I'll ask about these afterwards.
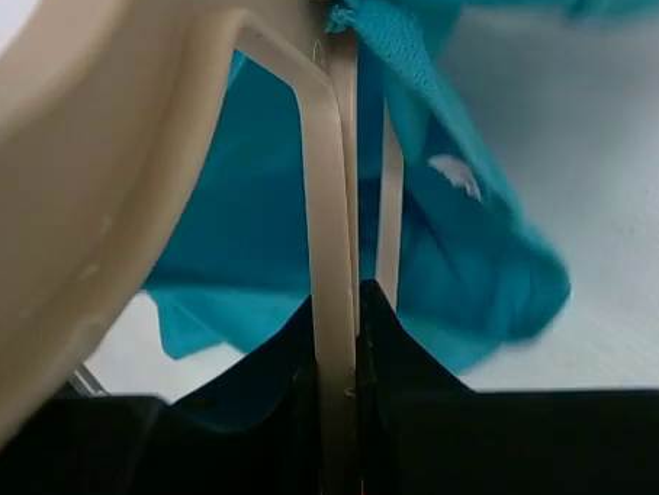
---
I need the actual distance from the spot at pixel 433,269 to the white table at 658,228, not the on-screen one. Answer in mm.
Approx. 101 millimetres
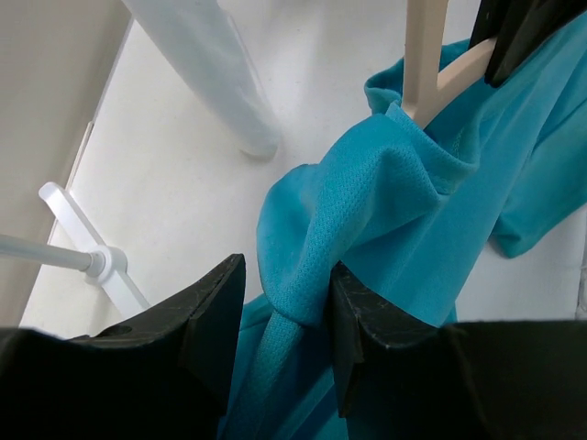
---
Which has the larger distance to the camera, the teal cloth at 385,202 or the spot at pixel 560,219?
The spot at pixel 560,219
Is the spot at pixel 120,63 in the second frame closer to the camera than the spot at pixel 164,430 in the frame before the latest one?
Nope
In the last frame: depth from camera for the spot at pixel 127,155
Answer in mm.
Approx. 561 millimetres
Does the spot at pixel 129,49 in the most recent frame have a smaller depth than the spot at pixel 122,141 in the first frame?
Nope
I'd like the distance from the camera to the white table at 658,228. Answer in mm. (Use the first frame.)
Approx. 243 millimetres
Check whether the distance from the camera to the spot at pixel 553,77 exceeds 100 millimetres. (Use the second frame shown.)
Yep
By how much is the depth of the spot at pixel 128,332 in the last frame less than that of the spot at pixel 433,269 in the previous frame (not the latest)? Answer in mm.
193 millimetres
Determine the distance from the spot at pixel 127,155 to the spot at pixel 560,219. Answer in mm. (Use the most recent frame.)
Approx. 577 millimetres
